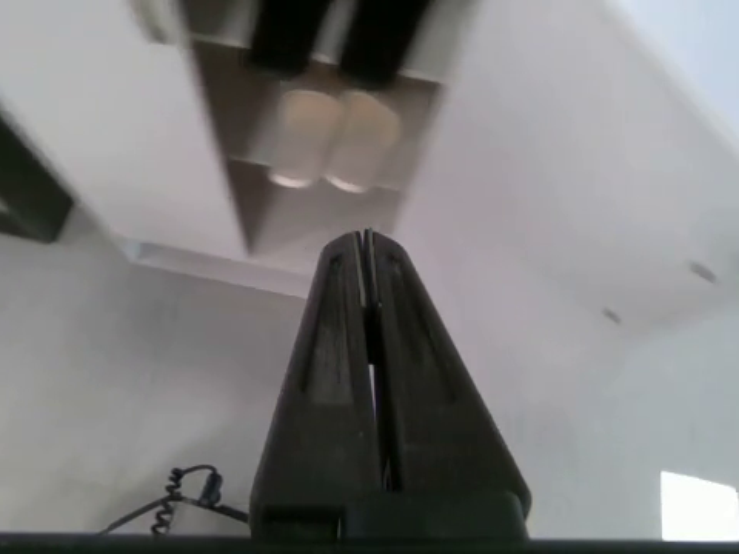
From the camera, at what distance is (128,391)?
91.8 centimetres

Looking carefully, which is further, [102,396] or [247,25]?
[102,396]

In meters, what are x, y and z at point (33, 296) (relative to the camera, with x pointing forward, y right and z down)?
(0.968, -0.689, 0.040)

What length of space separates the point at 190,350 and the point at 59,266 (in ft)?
1.126

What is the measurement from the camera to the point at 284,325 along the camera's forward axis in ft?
3.186

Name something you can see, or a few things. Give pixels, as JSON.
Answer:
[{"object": "thin cable", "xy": [183, 493]}, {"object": "open door", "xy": [576, 200]}, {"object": "beige slippers", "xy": [330, 131]}]

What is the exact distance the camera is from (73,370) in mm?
925

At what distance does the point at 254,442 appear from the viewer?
0.898m

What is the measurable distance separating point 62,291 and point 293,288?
0.477 metres

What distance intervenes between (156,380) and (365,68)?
0.705 m

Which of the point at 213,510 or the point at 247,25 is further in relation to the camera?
the point at 213,510

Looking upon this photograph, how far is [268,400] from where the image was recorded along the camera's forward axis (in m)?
0.919

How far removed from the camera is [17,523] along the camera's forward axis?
82.9 centimetres

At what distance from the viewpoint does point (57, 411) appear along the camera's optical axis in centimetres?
90.0

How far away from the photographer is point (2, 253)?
0.994 metres

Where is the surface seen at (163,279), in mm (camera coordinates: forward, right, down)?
(991, -420, 4)

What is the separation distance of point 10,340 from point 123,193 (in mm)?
445
